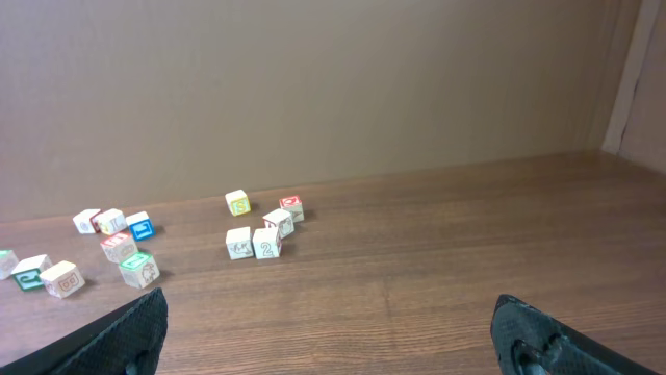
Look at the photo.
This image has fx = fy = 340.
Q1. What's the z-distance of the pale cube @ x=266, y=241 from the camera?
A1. The pale cube @ x=266, y=241 sits about 43.2 cm away.

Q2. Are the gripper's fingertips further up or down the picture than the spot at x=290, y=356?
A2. The gripper's fingertips are further up in the picture.

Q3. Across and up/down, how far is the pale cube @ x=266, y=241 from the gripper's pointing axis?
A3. You'd move 8.2 cm left and 17.1 cm down.

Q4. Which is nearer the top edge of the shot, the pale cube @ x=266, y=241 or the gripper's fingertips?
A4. The pale cube @ x=266, y=241 is nearer the top of the shot than the gripper's fingertips.

